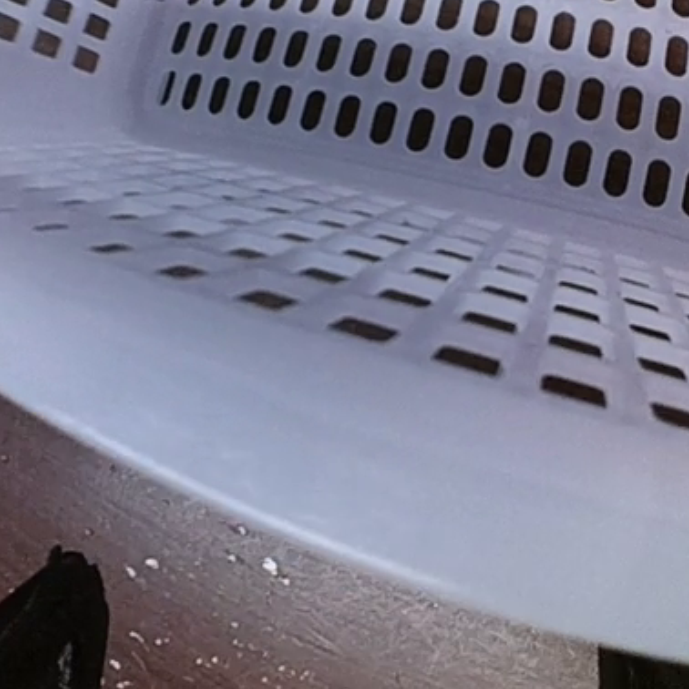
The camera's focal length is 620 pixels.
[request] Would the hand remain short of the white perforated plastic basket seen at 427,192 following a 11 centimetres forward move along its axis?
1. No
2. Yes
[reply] 1
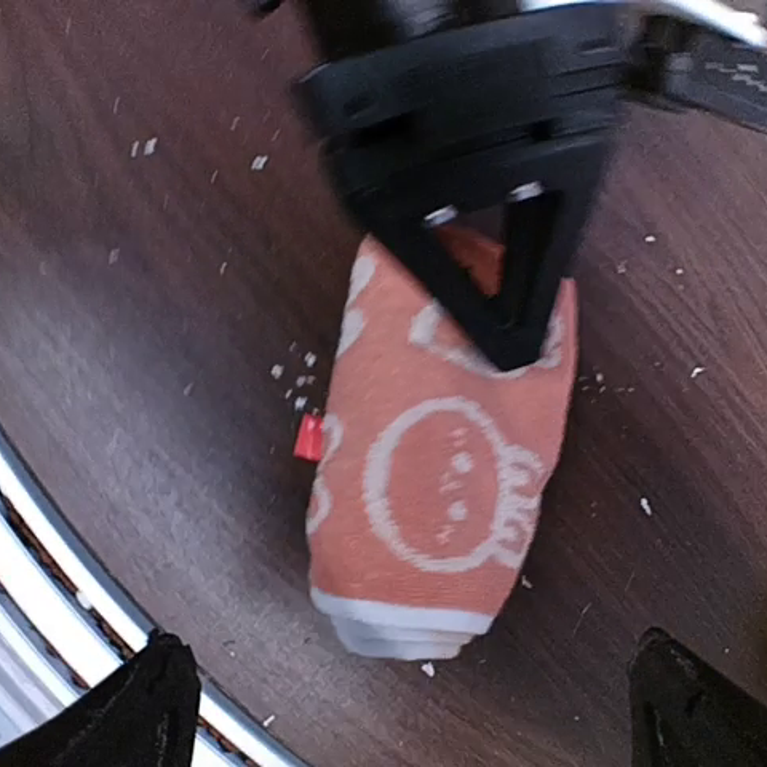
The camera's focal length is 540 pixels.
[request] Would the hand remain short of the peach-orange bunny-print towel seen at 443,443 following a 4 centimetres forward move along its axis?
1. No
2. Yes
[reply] 2
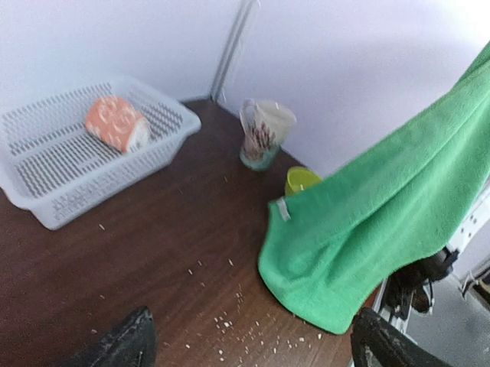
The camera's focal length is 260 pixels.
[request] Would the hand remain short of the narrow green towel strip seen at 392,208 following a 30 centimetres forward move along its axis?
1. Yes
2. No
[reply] 2
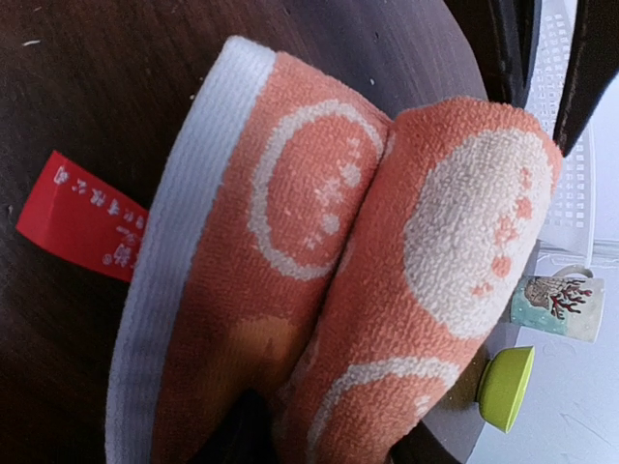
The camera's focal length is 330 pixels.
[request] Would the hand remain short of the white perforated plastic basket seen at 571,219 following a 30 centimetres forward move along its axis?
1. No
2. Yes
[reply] 1
